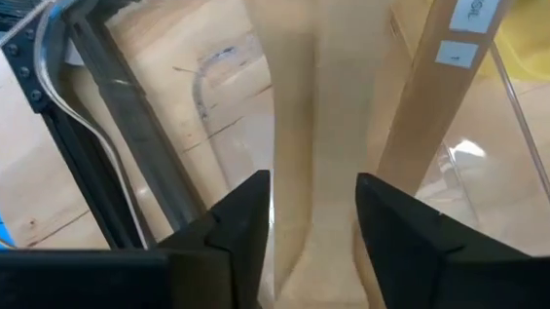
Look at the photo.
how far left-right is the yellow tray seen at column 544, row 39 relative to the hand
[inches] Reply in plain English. 5.6 in right or so.
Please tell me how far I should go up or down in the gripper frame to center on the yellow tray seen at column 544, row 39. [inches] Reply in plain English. 1.8 in up relative to the gripper axis.
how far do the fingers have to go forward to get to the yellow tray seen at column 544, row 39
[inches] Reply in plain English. The yellow tray seen at column 544, row 39 is 3.7 in ahead.
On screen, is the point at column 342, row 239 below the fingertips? Yes.
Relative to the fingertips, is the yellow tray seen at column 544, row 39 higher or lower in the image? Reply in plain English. The yellow tray seen at column 544, row 39 is higher in the image.
